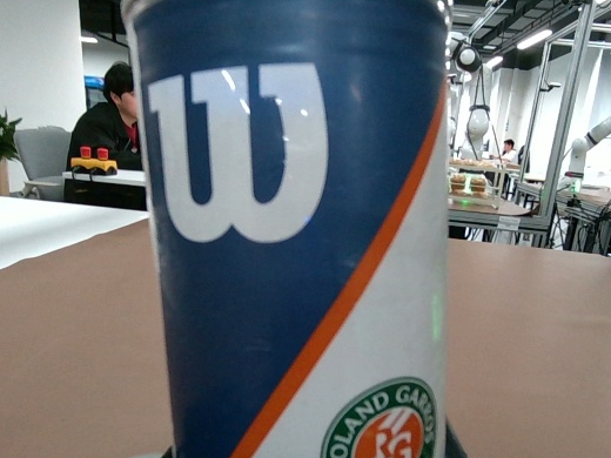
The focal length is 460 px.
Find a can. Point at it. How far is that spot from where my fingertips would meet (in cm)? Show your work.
Where the fingertips would meet: pixel (324, 445), depth ≈ 16.4 cm
Can: pixel (290, 256), depth ≈ 8.3 cm
Ahead = object depth − fingertip depth = 8.3 − 16.4 = -8.1 cm
Right of the fingertips ≈ -0.1 cm
Down from the fingertips ≈ -6.5 cm
Total distance = √(ahead² + right² + down²) = √((-8.1)² + (-0.1)² + (-6.5)²) = 10.4 cm
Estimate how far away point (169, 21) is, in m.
0.080
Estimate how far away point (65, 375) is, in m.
0.401
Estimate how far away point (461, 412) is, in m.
0.403
